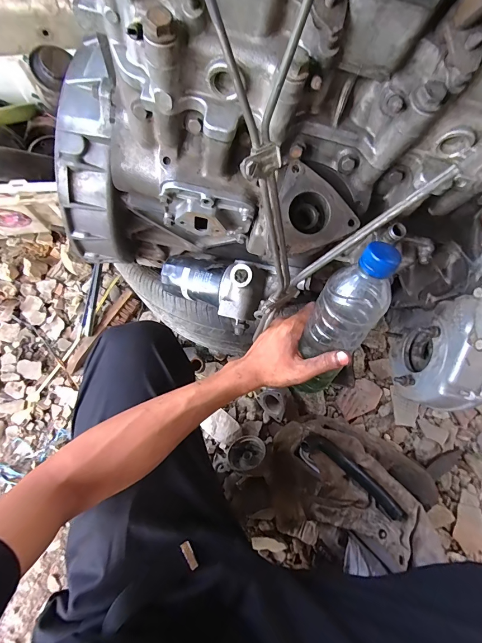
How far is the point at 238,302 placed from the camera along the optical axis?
1.517 ft

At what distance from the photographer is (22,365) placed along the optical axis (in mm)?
741

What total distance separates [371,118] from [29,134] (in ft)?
2.46

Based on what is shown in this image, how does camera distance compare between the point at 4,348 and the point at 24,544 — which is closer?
the point at 24,544

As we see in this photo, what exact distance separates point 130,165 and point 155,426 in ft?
0.99

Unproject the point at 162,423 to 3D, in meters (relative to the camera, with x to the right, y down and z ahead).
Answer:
(-0.089, 0.115, 0.363)

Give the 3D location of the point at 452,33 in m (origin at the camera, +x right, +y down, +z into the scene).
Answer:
(0.160, -0.218, 0.244)

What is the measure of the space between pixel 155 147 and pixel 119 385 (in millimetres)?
296

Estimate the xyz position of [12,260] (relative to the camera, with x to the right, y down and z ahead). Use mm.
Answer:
(-588, -156, 828)

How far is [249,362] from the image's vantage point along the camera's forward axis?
1.313ft

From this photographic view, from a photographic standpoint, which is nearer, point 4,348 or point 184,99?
point 184,99

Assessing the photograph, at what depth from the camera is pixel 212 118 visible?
0.30 metres

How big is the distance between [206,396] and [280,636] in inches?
10.73

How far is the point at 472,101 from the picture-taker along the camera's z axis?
285mm

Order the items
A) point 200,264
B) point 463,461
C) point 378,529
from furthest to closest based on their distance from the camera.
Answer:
point 463,461 > point 378,529 > point 200,264

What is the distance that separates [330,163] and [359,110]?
0.06 m

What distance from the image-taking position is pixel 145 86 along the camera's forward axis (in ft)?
0.98

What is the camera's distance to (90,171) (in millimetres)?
437

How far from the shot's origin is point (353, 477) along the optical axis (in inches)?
23.88

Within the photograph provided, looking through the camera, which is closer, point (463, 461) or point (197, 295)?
point (197, 295)

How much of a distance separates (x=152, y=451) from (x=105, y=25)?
0.42 metres

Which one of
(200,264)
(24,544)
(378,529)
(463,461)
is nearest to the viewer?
(24,544)

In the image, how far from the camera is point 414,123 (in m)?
0.28
